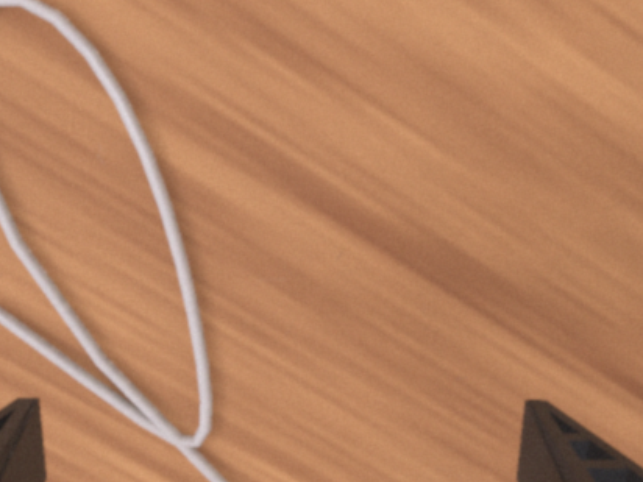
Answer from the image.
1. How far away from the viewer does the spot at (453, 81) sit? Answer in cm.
21.3 cm.
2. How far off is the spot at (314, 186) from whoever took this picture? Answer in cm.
22.0 cm.
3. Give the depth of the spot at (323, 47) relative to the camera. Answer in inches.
8.2 in.
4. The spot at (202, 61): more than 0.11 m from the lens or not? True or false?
True.
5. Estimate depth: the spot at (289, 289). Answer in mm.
228 mm.
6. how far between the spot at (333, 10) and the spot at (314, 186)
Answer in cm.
3.9 cm.
